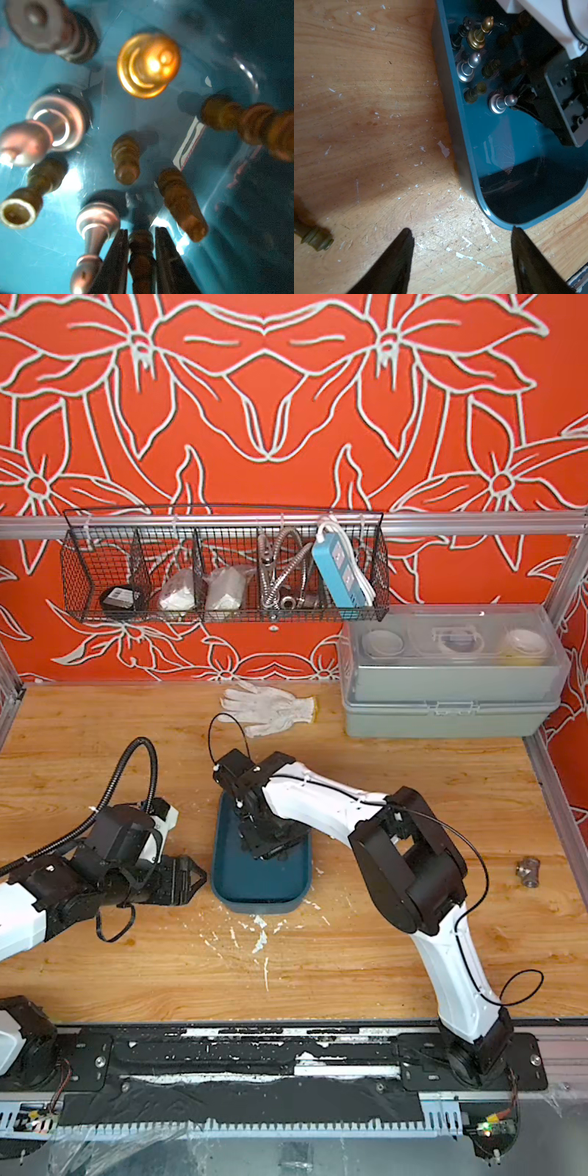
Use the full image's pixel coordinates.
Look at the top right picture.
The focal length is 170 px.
whats the distance gripper tips -> the storage box seen at (502, 142)
Reply in plain English.
Looks like 150 mm.

